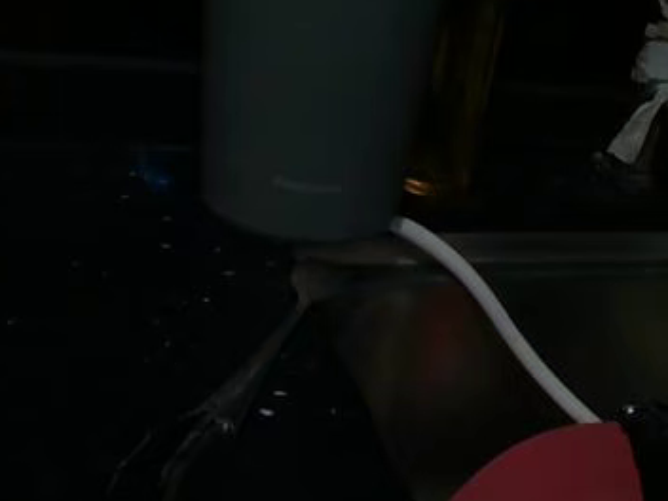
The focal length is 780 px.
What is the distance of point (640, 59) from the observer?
51.8cm

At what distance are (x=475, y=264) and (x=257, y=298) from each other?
0.171 metres

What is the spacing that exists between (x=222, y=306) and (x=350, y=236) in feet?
0.305

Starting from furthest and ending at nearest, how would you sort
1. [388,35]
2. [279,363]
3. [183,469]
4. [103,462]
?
[388,35] > [279,363] > [103,462] > [183,469]

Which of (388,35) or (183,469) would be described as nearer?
(183,469)

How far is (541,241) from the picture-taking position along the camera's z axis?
0.488 m

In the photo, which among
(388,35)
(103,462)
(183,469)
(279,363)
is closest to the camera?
(183,469)

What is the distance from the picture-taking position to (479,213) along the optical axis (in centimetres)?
49.2

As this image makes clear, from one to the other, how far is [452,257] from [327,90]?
0.435 feet

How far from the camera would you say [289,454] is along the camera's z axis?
25.9 cm

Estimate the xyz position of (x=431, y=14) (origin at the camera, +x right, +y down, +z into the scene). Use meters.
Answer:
(0.047, -0.112, 0.373)

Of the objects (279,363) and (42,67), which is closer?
(279,363)

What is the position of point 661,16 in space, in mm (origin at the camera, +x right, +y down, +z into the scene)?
(230, -165, 542)

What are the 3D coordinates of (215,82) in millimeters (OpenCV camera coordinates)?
(-59, -84, 398)

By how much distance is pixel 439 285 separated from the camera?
0.450m

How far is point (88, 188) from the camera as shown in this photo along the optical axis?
432mm

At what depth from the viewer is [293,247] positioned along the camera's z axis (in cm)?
39.8

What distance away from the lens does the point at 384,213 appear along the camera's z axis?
418 mm

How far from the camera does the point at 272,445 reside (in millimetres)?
262

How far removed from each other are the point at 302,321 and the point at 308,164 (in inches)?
3.50

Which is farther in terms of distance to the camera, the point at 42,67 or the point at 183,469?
the point at 42,67

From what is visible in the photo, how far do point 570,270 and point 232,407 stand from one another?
285mm

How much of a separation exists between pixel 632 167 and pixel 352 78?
0.262 m
